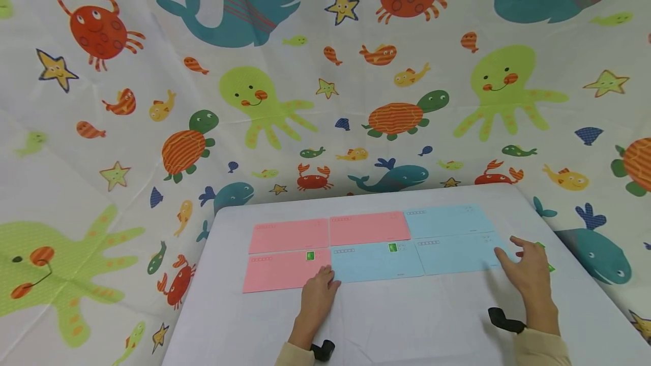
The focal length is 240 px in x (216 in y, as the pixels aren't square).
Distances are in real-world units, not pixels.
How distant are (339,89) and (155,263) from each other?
649 millimetres

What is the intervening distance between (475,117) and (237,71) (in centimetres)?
62.8

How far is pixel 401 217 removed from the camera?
2.381ft

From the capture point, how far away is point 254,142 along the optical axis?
0.723 metres

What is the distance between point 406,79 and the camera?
577 millimetres

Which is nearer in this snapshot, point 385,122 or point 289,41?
point 289,41

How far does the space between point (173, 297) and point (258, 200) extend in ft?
1.330

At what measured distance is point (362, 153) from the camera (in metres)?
0.776

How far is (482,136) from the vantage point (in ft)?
2.244

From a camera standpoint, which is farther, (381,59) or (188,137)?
(188,137)

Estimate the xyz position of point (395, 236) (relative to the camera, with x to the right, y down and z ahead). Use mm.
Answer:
(186, 170, 691)

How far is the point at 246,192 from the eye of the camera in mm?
858

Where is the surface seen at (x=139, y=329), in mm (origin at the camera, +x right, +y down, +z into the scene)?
(-420, 353, 520)

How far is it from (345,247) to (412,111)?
45.9 centimetres

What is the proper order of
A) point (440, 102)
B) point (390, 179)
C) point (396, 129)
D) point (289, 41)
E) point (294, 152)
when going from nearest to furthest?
point (289, 41) < point (440, 102) < point (396, 129) < point (294, 152) < point (390, 179)

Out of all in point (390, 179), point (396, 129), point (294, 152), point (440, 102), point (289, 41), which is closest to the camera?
point (289, 41)

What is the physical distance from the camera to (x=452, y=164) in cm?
77.1

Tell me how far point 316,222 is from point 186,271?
406 millimetres

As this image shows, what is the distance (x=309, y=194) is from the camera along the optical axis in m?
0.941

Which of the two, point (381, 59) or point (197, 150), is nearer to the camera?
point (381, 59)

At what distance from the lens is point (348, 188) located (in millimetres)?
932

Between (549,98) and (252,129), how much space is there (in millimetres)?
769

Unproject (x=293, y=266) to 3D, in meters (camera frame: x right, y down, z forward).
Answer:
(-0.101, 0.247, 0.641)
